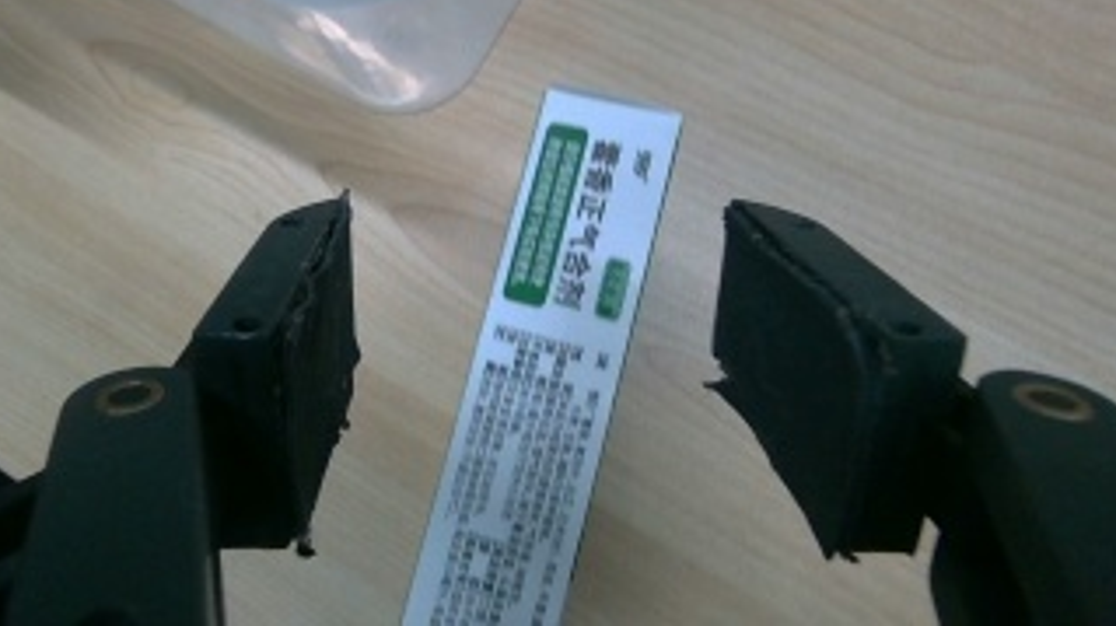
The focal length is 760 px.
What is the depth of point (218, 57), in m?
0.26
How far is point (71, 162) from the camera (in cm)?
25.8
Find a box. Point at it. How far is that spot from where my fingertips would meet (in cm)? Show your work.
Where the fingertips would meet: at (530, 250), depth ≈ 11.2 cm
Box: at (554, 365), depth ≈ 13.9 cm
Forward = object depth − fingertip depth = 13.9 − 11.2 = 2.7 cm
Right of the fingertips ≈ 0.6 cm
Down from the fingertips ≈ 2.3 cm
Distance = √(forward² + right² + down²) = √(2.7² + 0.6² + 2.3²) = 3.6 cm
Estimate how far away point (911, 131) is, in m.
0.24
